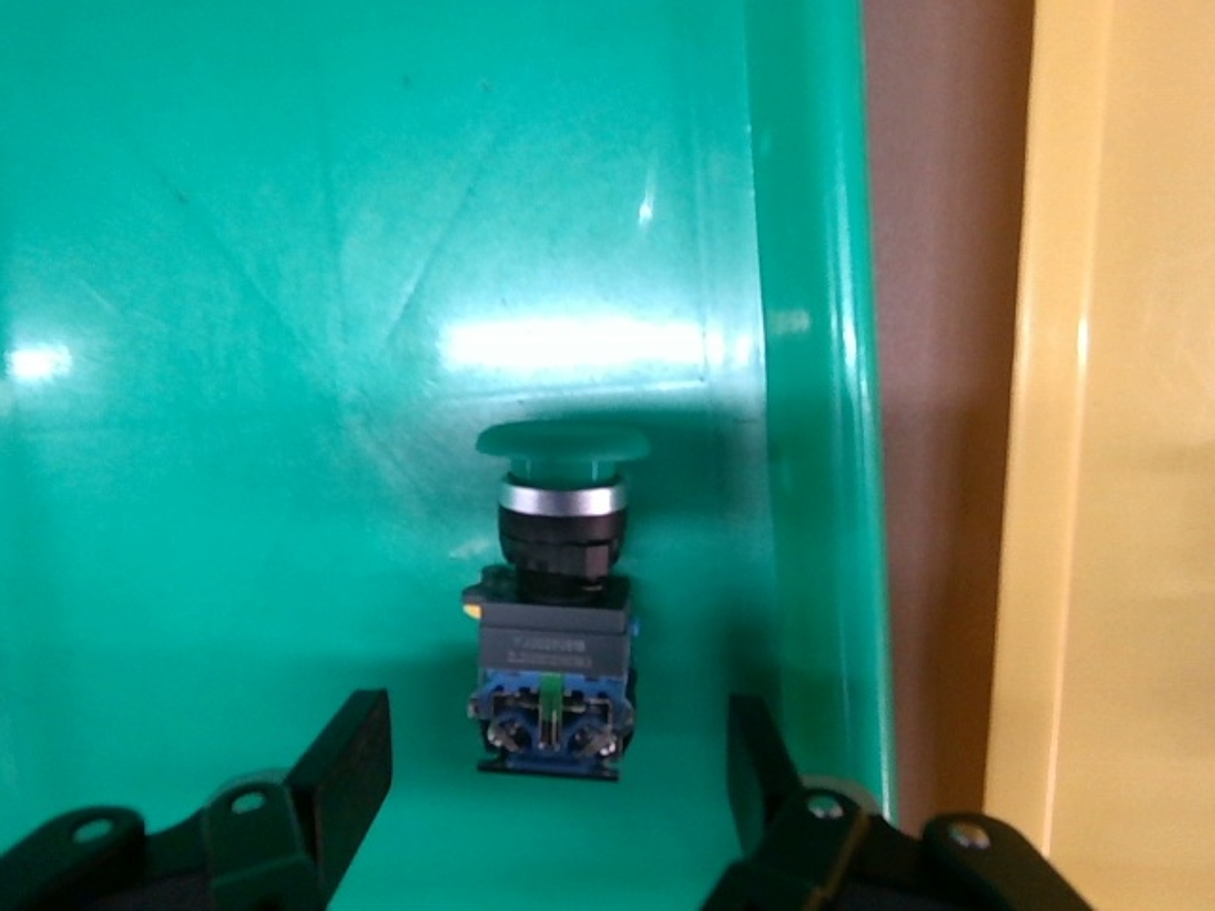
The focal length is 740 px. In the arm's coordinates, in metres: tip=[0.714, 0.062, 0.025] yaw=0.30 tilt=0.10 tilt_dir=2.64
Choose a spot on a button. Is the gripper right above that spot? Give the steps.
Button: pixel (555, 610)
Going straight down, the gripper lands at: (564, 725)
Gap right in the image ~ -0.002 m
Gap up in the image ~ 0.027 m
Image right, in the arm's axes = (cos(yaw), sin(yaw)) = (cos(0.30), sin(0.30)) = (0.955, 0.296)
Image up, in the arm's axes = (-sin(yaw), cos(yaw)) = (-0.296, 0.955)
Move = gap right * image right + gap up * image up = -0.002 * (0.955, 0.296) + 0.027 * (-0.296, 0.955) = (-0.010, 0.025) m
Target = tip + move = (0.714, 0.062) + (-0.010, 0.025) = (0.704, 0.087) m
Length of the move = sqrt((-0.010)**2 + 0.025**2) = 0.027 m
Lined up (within 0.02 m)? 0.027 >= 0.02, so no
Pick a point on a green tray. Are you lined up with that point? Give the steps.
Green tray: pixel (285, 285)
Going straight down, the gripper lands at: (564, 725)
Gap right in the image ~ -0.073 m
Gap up in the image ~ 0.104 m
Image right, in the arm's axes = (cos(yaw), sin(yaw)) = (cos(0.30), sin(0.30)) = (0.955, 0.296)
Image up, in the arm's axes = (-sin(yaw), cos(yaw)) = (-0.296, 0.955)
Move = gap right * image right + gap up * image up = -0.073 * (0.955, 0.296) + 0.104 * (-0.296, 0.955) = (-0.100, 0.078) m
Target = tip + move = (0.714, 0.062) + (-0.100, 0.078) = (0.614, 0.140) m
Length of the move = sqrt((-0.100)**2 + 0.078**2) = 0.127 m
Lined up (within 0.02 m)? 0.127 >= 0.02, so no
